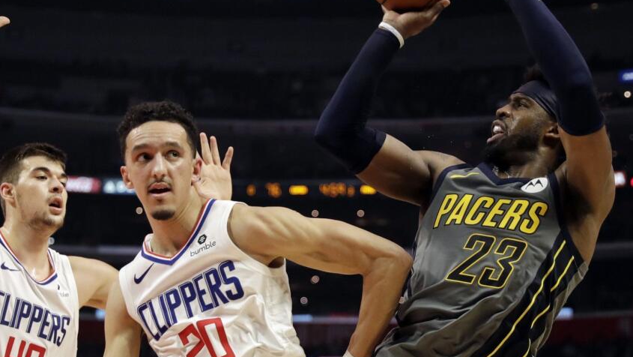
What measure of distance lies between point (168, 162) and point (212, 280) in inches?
23.5

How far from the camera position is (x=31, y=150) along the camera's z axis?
5698 millimetres

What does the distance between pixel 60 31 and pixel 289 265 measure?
12.7 metres

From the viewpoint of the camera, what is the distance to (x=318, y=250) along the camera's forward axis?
4.23 m

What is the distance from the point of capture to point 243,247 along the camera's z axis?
437cm

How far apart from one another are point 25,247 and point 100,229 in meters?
28.4

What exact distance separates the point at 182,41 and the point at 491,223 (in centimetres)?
3382

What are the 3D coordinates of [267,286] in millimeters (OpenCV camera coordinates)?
(-221, 482, 4376)

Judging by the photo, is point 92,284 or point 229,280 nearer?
point 229,280

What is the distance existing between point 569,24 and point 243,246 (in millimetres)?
33363

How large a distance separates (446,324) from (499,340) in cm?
21

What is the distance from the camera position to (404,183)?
4.42 metres

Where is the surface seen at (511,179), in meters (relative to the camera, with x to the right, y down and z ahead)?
(0.84, 0.00, 4.26)

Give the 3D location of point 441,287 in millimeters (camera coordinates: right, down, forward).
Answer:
(504, 440, 3999)

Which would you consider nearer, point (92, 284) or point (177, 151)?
point (177, 151)

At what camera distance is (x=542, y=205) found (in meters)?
4.11

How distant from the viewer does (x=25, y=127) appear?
1312 inches

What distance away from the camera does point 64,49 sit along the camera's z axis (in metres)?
36.2

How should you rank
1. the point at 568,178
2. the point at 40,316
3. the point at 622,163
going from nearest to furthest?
the point at 568,178
the point at 40,316
the point at 622,163

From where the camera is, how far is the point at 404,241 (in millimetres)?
32912

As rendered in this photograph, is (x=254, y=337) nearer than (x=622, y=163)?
Yes

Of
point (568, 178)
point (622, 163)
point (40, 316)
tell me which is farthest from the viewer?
point (622, 163)

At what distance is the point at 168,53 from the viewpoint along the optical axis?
3697 cm
